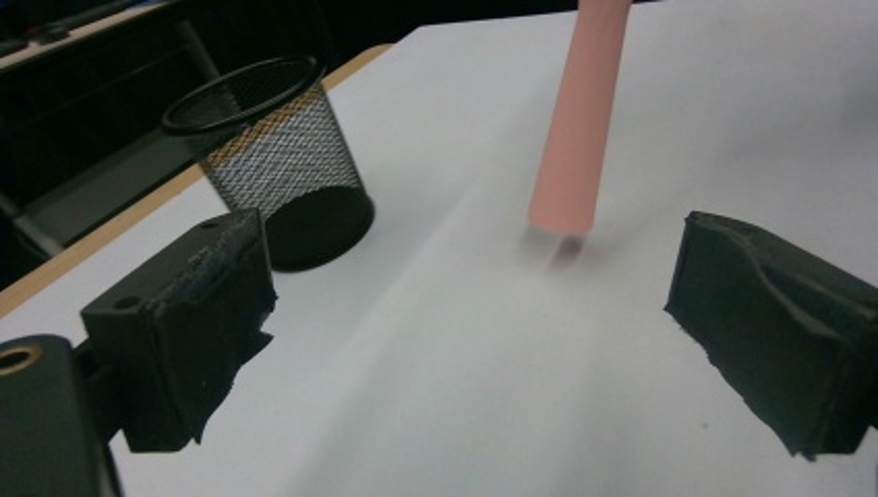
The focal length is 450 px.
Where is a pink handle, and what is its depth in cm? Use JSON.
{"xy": [574, 114], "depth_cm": 19.0}
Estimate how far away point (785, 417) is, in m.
0.070
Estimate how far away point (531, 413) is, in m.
0.169
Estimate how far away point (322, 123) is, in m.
0.241
